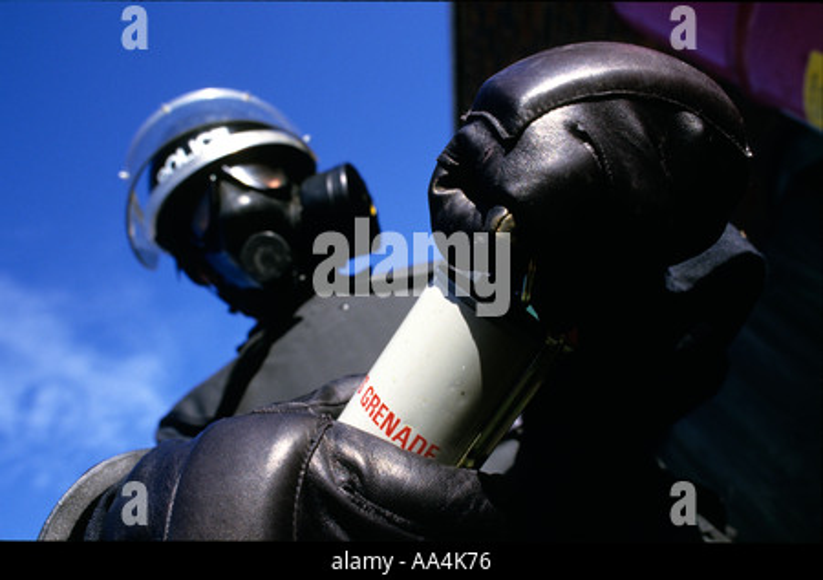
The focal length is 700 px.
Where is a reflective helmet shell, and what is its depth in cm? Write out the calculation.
Position in the image: (194, 152)
Edge pixels: (127, 204), (262, 101)
Size in pixels = √((262 - 127)² + (204 - 101)²) = 170 px
Physical size ≈ 21.6 cm
Depth = focal length · physical size / size in pixels = 700 · 21.6 / 170 = 88.9 cm
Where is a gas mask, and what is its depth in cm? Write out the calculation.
Position in the image: (236, 198)
Edge pixels: (136, 138), (353, 246)
Size in pixels = √((353 - 136)² + (246 - 138)²) = 242 px
Physical size ≈ 28.3 cm
Depth = focal length · physical size / size in pixels = 700 · 28.3 / 242 = 81.9 cm
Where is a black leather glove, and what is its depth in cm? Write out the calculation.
Position in the image: (299, 483)
Edge pixels: (116, 487), (489, 483)
Size in pixels = √((489 - 116)² + (487 - 483)²) = 373 px
Physical size ≈ 17.7 cm
Depth = focal length · physical size / size in pixels = 700 · 17.7 / 373 = 33.2 cm
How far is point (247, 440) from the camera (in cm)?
33.3
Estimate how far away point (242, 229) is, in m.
0.757
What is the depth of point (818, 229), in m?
1.052
